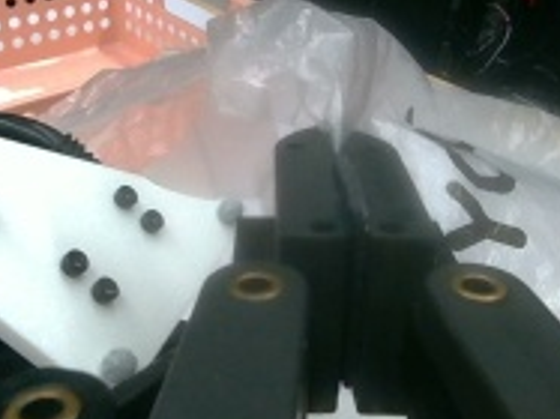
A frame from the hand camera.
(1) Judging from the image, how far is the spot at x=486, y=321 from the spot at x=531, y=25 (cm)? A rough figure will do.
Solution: approx 208cm
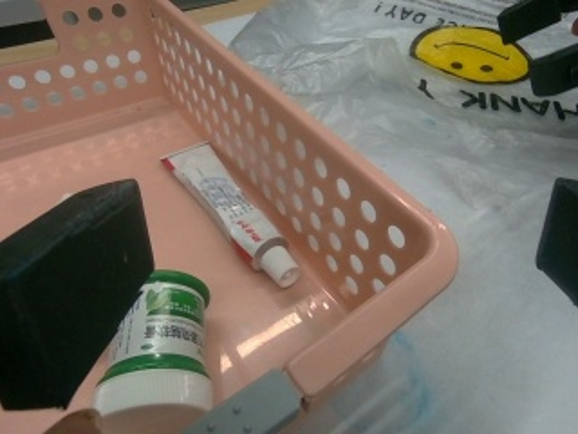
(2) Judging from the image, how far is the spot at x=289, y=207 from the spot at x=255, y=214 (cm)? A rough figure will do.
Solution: approx 2cm
